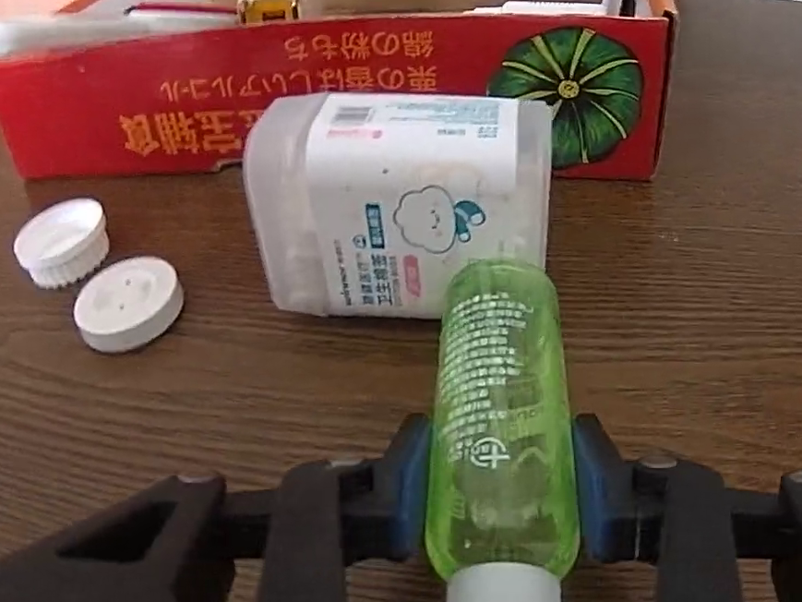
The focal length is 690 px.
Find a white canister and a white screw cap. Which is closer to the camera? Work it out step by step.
White canister: at (374, 197), depth ≈ 17.4 cm
White screw cap: at (128, 305), depth ≈ 20.6 cm
Comparison: 17.4 < 20.6
Closer to the camera: white canister
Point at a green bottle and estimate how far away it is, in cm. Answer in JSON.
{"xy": [502, 480], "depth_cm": 11.7}
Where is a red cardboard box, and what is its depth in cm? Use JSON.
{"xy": [159, 104], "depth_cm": 26.5}
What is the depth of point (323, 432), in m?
0.178
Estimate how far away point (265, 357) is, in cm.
20.0
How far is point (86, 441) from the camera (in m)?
0.171
